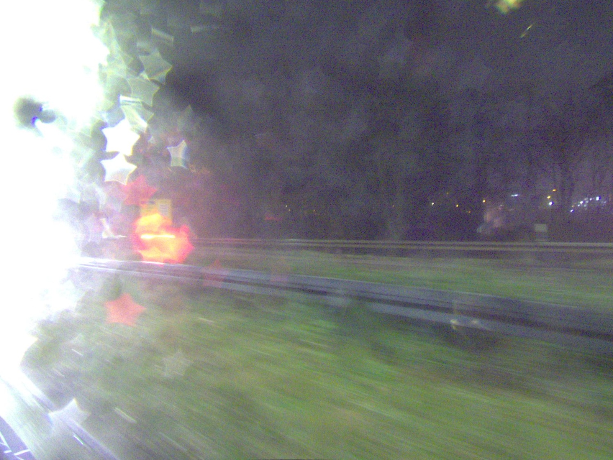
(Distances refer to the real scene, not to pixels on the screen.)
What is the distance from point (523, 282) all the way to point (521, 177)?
32.7 metres

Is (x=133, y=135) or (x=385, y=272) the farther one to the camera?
(x=385, y=272)

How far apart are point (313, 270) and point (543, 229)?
11131mm

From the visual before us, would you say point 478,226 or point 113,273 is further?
point 478,226

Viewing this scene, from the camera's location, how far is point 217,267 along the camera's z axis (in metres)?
5.41

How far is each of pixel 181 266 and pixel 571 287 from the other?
16.4ft

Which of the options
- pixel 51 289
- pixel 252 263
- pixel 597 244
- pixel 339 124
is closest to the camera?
pixel 339 124

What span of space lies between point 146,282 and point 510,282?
226 inches

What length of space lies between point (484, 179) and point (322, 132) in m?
18.7

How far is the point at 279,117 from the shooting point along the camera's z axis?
222 centimetres

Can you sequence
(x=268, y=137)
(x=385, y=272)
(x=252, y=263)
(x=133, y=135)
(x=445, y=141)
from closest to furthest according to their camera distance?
(x=133, y=135) < (x=268, y=137) < (x=385, y=272) < (x=252, y=263) < (x=445, y=141)

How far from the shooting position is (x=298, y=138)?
2.23m

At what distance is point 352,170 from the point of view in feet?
70.5

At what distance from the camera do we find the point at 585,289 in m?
2.87

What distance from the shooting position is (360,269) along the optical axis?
15.3ft

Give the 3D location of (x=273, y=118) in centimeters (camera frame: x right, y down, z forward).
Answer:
(-19, -62, 219)

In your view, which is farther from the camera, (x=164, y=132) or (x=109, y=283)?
(x=109, y=283)

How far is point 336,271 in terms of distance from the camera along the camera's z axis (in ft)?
15.0

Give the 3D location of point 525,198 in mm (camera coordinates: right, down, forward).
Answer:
(18671, -2641, 33325)

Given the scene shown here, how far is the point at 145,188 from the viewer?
67.3 inches

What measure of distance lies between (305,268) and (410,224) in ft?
54.9

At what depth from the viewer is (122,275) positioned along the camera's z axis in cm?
786

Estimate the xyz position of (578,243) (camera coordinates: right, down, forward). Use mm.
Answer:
(8296, 415, 11967)
